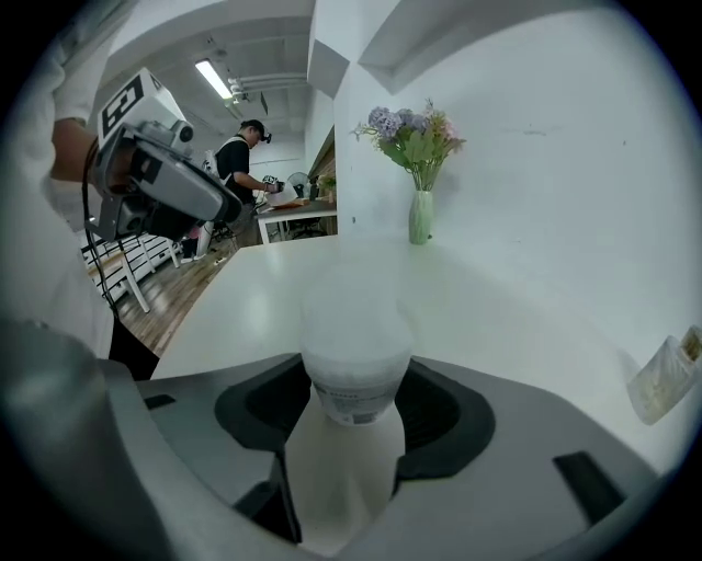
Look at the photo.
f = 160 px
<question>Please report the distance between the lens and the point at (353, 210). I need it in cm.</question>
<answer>74.1 cm</answer>
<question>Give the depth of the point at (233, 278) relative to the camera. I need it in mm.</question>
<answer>268 mm</answer>
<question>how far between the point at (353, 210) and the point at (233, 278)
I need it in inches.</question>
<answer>24.1 in</answer>
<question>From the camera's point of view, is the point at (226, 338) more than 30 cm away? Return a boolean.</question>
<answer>false</answer>
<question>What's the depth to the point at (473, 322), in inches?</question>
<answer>6.7 in</answer>
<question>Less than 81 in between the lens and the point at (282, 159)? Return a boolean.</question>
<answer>false</answer>
